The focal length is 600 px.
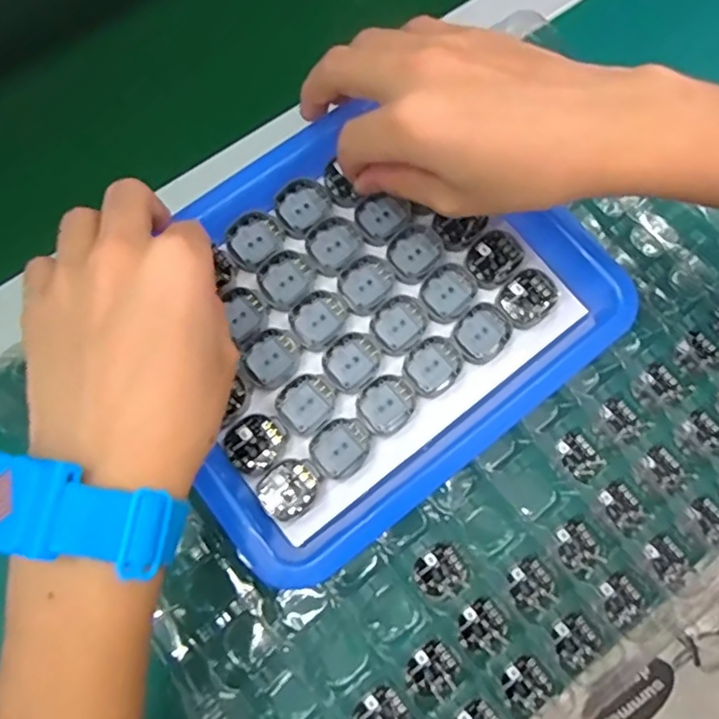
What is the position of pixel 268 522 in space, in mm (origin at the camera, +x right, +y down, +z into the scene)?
(-41, 73, 271)

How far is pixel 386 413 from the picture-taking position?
28.3cm

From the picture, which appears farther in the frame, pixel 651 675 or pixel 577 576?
pixel 651 675

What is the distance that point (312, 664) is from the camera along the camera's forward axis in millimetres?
291

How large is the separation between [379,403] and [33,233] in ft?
3.959

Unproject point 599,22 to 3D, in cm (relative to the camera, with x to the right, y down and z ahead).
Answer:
(18.8, -26.4, 47.3)

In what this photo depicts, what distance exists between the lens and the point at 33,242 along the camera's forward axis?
1224 mm

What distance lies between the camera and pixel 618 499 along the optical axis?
1.005 feet

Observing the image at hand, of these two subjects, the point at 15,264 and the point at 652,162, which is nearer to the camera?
the point at 652,162

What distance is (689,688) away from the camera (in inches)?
12.60

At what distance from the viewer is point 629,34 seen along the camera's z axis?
1.532 ft

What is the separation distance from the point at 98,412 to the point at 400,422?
0.141 metres

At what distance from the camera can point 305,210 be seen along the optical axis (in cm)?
30.2

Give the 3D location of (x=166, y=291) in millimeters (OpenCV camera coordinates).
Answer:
(-64, -22, 199)

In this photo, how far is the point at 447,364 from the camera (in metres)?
0.289

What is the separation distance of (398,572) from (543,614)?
0.072m

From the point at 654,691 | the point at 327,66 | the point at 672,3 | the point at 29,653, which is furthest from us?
the point at 672,3

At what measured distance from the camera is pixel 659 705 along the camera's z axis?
0.323 metres

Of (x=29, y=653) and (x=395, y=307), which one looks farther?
(x=395, y=307)

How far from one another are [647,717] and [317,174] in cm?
33.3

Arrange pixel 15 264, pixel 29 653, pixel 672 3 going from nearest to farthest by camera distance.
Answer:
pixel 29 653 → pixel 672 3 → pixel 15 264

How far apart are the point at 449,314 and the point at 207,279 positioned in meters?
0.128

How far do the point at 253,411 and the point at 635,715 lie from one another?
26.3 cm
